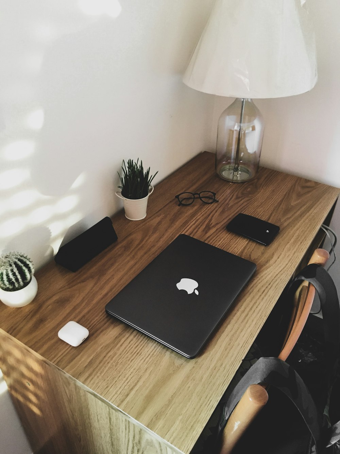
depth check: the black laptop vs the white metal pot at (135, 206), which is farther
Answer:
The white metal pot
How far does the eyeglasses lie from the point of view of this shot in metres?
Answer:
1.53 m
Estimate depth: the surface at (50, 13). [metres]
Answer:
1.07 m
